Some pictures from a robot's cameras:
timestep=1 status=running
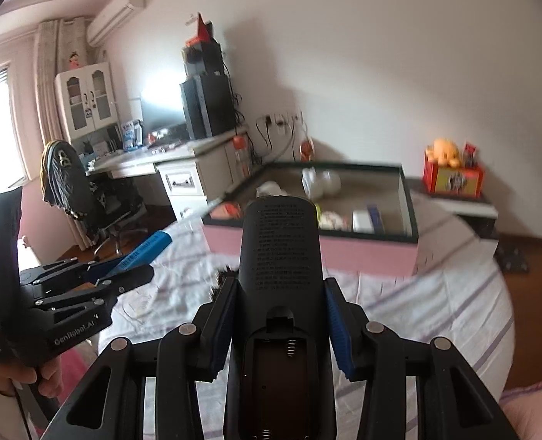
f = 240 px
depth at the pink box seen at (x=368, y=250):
242mm
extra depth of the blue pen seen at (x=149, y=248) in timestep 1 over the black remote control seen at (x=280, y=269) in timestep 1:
79mm
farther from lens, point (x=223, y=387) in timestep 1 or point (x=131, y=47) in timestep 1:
point (x=131, y=47) in timestep 1
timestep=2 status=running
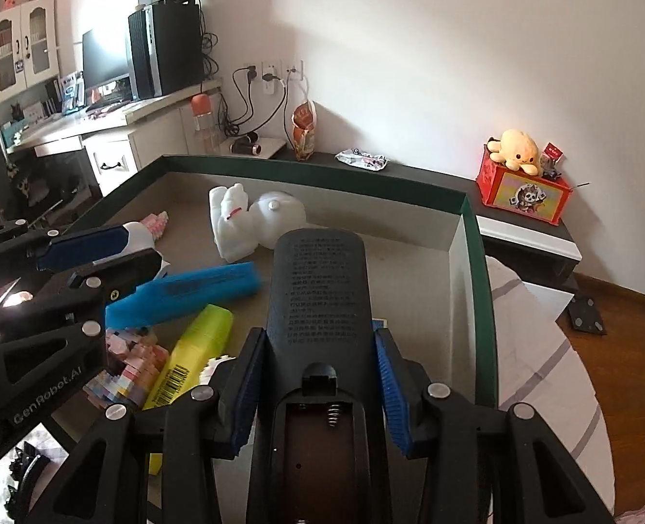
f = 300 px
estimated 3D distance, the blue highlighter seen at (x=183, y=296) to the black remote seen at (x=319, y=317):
91mm
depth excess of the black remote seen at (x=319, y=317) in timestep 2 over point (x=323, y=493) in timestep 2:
49mm
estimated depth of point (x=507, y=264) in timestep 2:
855mm
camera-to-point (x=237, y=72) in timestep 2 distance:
1025mm
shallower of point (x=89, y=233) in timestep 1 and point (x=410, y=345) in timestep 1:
point (x=410, y=345) in timestep 1
